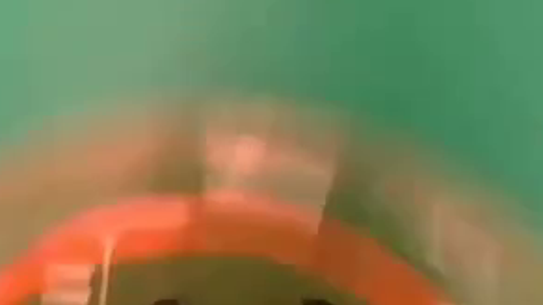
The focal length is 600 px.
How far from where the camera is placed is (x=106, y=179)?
112mm

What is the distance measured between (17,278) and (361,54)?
78 millimetres

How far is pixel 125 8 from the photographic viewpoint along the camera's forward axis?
11.3 cm

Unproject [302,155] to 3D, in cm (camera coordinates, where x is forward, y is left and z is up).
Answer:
(11.4, -0.5, -0.1)

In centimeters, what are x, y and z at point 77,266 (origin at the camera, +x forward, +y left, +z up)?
(11.1, 3.8, -2.2)

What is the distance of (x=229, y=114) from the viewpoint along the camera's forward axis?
0.373 ft

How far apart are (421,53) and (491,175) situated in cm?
2.6

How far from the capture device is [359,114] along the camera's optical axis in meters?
0.12

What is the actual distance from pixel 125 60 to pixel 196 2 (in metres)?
0.02

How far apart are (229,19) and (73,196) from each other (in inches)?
1.74

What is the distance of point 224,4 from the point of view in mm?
114

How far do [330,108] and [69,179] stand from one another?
0.166 ft

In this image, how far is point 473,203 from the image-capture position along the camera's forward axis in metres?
0.12

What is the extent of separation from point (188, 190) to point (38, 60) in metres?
0.04

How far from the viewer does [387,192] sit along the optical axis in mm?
115

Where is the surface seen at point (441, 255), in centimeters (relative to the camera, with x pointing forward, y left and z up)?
(11.6, -3.1, -1.9)

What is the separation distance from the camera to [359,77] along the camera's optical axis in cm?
11.5

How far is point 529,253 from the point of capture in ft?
0.38
